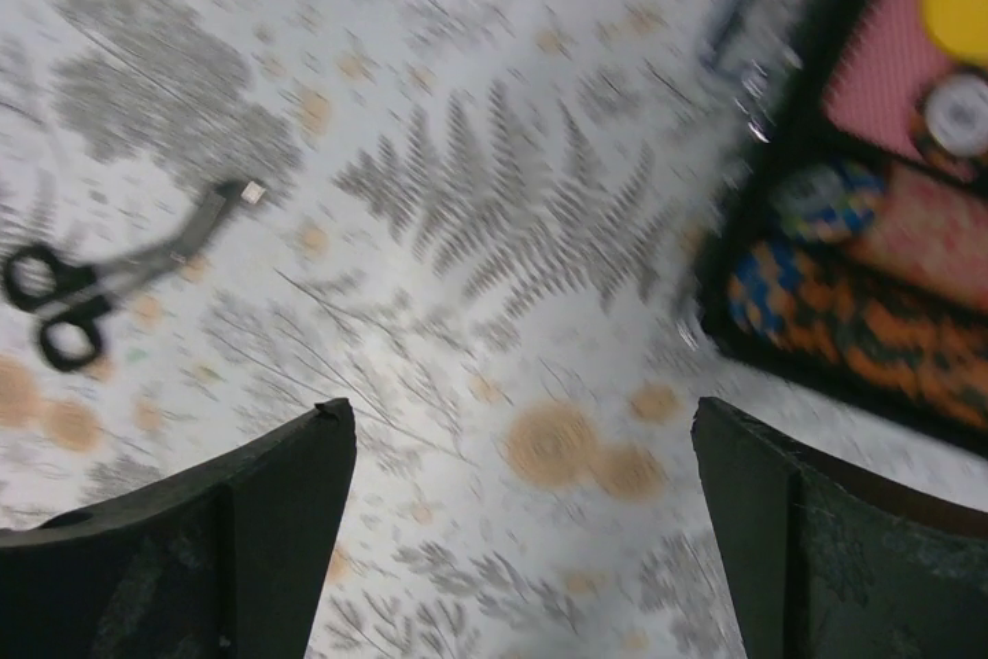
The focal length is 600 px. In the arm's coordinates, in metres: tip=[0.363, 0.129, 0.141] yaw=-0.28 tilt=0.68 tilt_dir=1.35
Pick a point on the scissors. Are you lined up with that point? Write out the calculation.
Scissors: at (62, 291)
Going straight down, the gripper lands at: (543, 318)
Offset right in the image ≈ -0.240 m
Offset up in the image ≈ 0.014 m
Image right, in the arm's axes = (cos(yaw), sin(yaw)) = (cos(-0.28), sin(-0.28)) = (0.961, -0.276)
Image up, in the arm's axes = (-sin(yaw), cos(yaw)) = (0.276, 0.961)
Move = offset right · image right + offset up · image up = -0.240 · (0.961, -0.276) + 0.014 · (0.276, 0.961) = (-0.227, 0.080) m
New position = tip + move = (0.363, 0.129) + (-0.227, 0.080) = (0.136, 0.209) m
Distance to move = √((-0.227)² + 0.080²) = 0.241 m
Lined up (within 0.02 m)? 0.241 ≥ 0.02, so no
